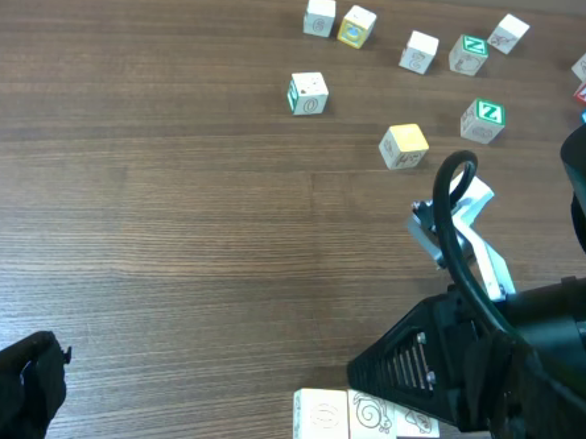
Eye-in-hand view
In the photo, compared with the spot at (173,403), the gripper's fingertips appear higher.
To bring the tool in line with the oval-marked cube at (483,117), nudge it right.
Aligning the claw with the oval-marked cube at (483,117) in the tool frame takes 8.3 in to the right and 1.5 in down.
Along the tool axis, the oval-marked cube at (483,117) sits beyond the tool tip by 13.7 in.
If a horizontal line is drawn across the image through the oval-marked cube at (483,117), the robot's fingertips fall below it.
